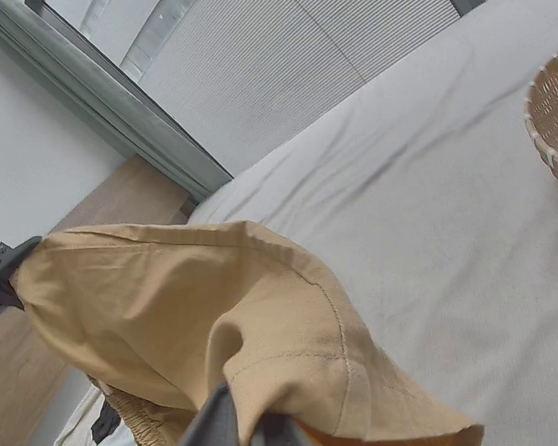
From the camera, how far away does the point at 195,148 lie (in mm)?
1437

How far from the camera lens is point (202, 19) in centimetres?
112.4

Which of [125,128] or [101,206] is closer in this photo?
[101,206]

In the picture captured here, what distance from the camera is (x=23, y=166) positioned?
3.263ft

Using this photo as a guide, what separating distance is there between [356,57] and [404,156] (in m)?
0.87

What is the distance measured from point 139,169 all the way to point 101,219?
1.348ft

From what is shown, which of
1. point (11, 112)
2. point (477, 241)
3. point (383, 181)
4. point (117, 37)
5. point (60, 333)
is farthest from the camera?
point (117, 37)

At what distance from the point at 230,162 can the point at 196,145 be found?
0.681ft

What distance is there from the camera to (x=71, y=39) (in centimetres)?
115.1

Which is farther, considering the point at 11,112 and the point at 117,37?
the point at 117,37

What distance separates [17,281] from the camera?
0.735 ft

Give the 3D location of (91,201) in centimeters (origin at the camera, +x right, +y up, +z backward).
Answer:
(-85.8, 10.7, -114.5)

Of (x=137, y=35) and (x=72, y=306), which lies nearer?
(x=72, y=306)

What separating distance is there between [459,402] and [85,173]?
159.3 cm

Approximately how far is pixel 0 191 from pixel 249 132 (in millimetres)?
1219

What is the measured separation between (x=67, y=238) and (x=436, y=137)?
56.5 centimetres

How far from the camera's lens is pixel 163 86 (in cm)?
135.7

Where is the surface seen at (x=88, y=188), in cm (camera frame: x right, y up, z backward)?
(-93.5, 17.8, -121.9)

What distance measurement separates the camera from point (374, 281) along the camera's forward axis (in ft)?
1.19

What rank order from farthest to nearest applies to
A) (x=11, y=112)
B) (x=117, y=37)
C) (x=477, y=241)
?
(x=117, y=37), (x=11, y=112), (x=477, y=241)

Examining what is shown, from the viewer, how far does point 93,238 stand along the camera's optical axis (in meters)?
0.23

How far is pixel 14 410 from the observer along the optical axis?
0.57 metres

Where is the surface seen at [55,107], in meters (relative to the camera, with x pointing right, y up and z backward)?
(-1.216, 0.657, -1.233)
